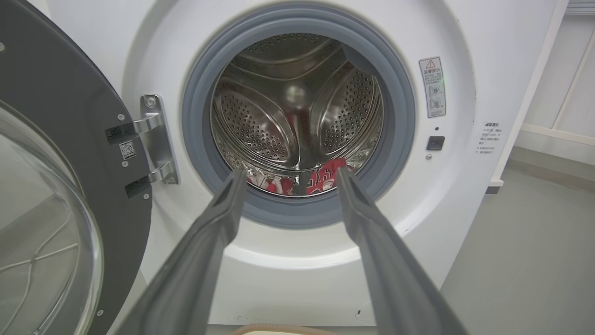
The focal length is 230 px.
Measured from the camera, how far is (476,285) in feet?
2.110

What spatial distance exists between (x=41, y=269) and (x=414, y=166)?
485 mm

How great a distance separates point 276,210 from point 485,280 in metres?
0.696

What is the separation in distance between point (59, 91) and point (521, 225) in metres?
1.324

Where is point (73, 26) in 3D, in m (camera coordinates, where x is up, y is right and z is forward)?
(0.163, -0.267, 0.263)

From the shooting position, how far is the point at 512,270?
2.241 ft

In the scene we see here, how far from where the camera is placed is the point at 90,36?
268 mm

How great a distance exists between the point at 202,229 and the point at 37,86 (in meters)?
0.250

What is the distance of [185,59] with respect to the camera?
0.297 meters

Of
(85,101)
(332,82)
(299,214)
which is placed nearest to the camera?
(85,101)

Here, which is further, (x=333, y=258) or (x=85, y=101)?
(x=333, y=258)

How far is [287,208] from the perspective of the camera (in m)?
0.434

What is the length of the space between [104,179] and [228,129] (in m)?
0.493

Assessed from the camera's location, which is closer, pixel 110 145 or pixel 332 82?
pixel 110 145

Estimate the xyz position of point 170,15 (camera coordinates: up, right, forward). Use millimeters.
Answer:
(177, -151, 272)

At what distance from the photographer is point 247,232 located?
1.397ft

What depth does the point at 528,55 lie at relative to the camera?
10.66 inches

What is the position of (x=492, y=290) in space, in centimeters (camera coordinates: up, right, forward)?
(-36.7, 56.3, 62.9)

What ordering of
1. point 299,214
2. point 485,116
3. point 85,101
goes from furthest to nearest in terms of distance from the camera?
point 299,214, point 485,116, point 85,101

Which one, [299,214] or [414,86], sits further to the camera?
[299,214]

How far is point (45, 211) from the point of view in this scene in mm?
211

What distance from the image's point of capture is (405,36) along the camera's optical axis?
28.1cm

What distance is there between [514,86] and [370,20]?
0.208 meters
